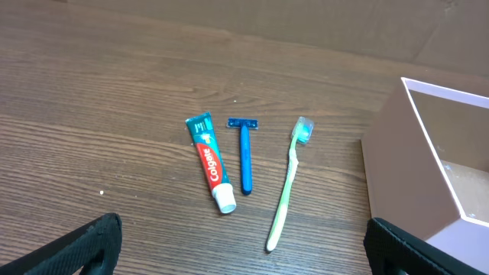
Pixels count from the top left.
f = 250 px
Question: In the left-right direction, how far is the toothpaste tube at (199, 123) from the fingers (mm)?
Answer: Left by 58 millimeters.

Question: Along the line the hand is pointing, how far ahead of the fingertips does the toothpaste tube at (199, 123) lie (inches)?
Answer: 8.7 inches.

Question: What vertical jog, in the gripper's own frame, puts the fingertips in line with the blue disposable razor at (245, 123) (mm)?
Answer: Down by 58 millimeters.

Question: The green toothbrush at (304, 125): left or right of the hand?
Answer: Right.

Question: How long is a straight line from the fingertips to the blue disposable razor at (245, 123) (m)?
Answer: 0.248 meters.

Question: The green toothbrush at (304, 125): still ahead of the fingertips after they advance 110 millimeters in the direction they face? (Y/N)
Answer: Y.

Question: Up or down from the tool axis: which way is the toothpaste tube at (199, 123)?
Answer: Down.

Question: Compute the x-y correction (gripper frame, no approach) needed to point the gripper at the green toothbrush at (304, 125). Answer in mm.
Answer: Right by 83 millimeters, then down by 65 millimeters.

